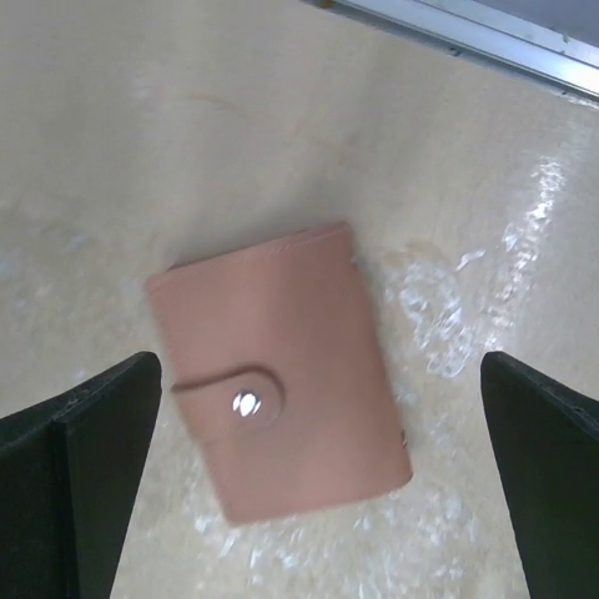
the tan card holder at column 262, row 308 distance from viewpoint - 0.203 meters
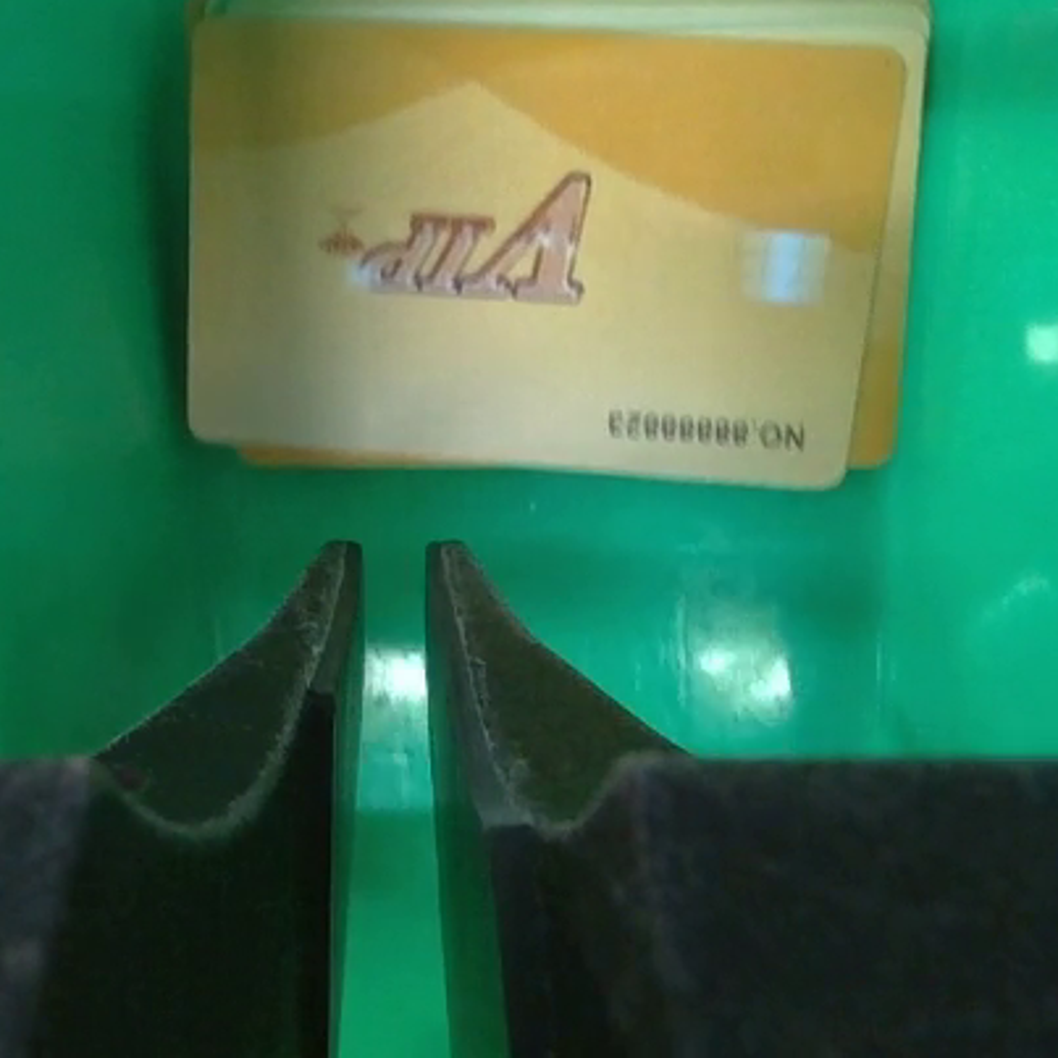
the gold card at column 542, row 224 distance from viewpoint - 0.139 meters
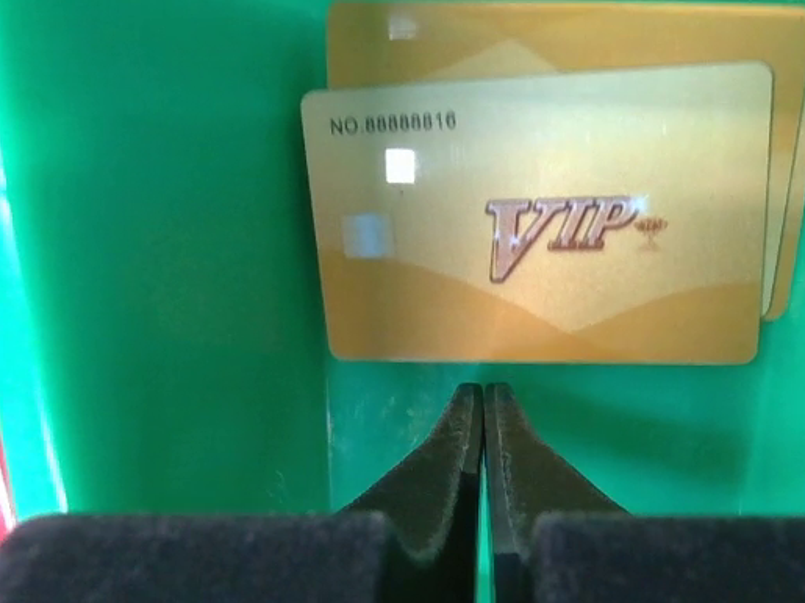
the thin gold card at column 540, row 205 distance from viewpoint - 0.124 meters
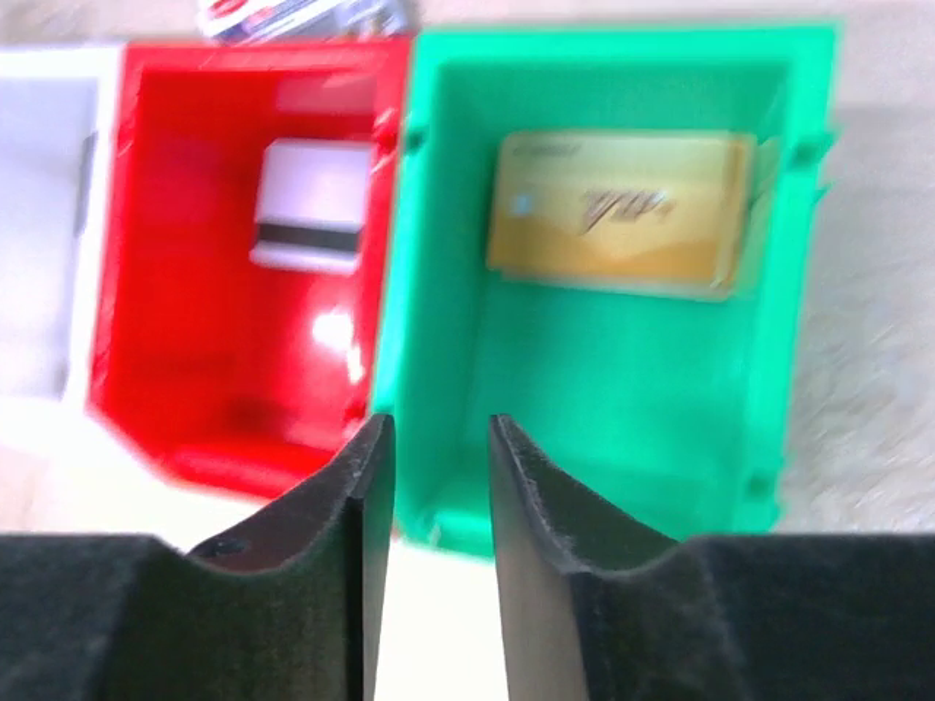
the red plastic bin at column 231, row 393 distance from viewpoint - 0.306 meters
